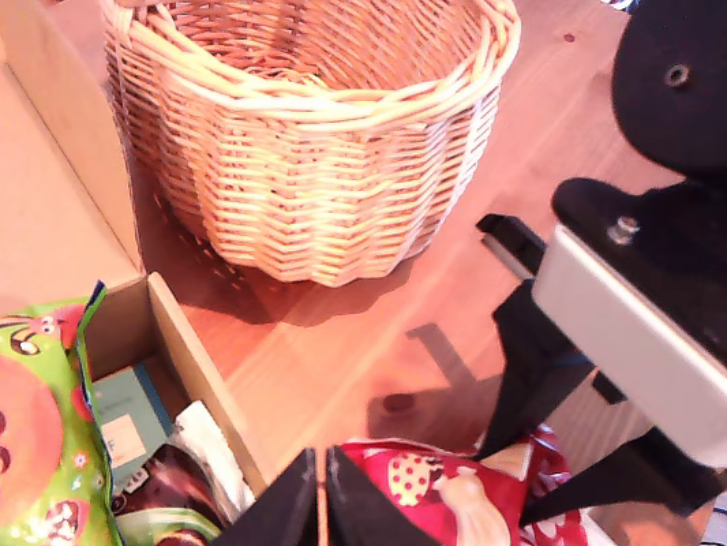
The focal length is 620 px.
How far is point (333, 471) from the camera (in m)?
0.117
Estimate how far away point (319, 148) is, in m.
0.241
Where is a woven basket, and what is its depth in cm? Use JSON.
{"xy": [310, 130], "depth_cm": 23.3}
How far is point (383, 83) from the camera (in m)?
0.382
